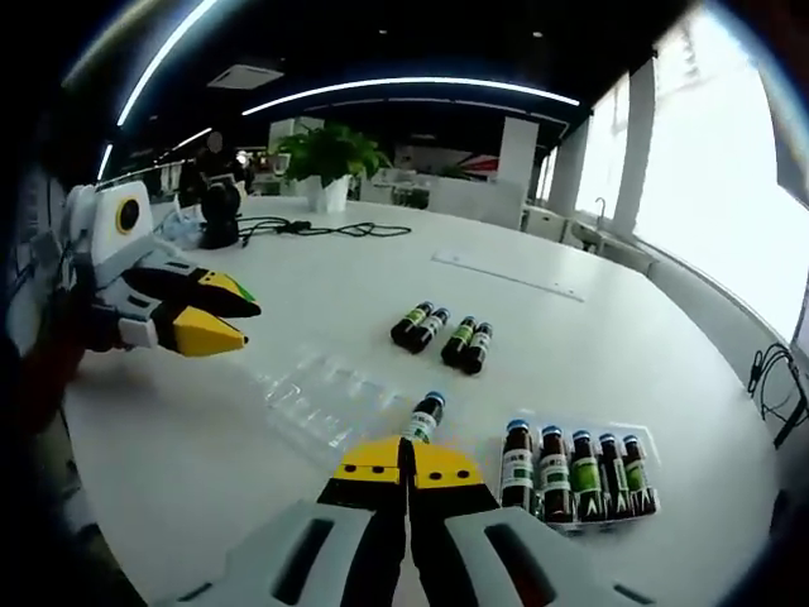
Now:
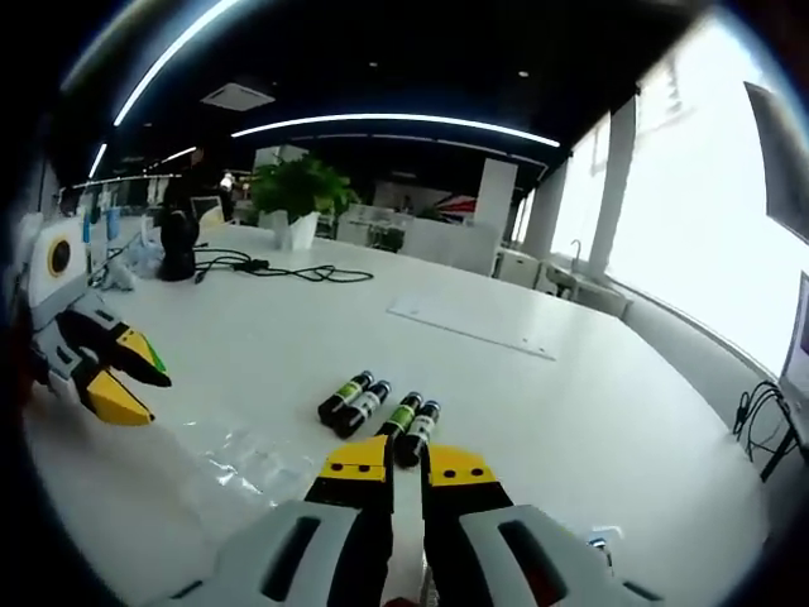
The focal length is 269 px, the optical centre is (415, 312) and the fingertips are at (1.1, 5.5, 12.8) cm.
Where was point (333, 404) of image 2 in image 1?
[404, 326]
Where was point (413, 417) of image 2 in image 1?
[473, 334]
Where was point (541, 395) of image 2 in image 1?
[573, 330]
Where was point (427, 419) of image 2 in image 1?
[484, 335]
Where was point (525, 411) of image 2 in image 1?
[561, 339]
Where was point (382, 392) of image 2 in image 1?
[443, 316]
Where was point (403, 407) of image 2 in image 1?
[464, 327]
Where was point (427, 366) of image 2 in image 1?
[475, 300]
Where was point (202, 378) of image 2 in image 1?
[274, 319]
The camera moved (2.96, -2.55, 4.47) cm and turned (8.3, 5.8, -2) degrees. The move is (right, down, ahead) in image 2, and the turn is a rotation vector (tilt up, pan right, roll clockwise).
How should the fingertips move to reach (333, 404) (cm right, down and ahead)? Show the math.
Same point in image 1: (404, 326)
Lens distortion: too large to triangulate
Depth by eye ≈ 19.9 cm
Right of the camera ≈ -6.6 cm
Down from the camera ≈ 7.3 cm
From the fingertips = (right, down, depth) - fingertips = (-6.6, 7.3, 19.9) - (1.1, 5.5, 12.8) = (-7.7, 1.8, 7.1) cm
Between the fingers? no
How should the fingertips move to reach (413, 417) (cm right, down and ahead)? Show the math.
Same point in image 1: (473, 334)
Lens distortion: too large to triangulate
Depth by eye ≈ 20.7 cm
Right of the camera ≈ -0.2 cm
Down from the camera ≈ 8.6 cm
From the fingertips = (right, down, depth) - fingertips = (-0.2, 8.6, 20.7) - (1.1, 5.5, 12.8) = (-1.3, 3.1, 7.9) cm
Between the fingers? no
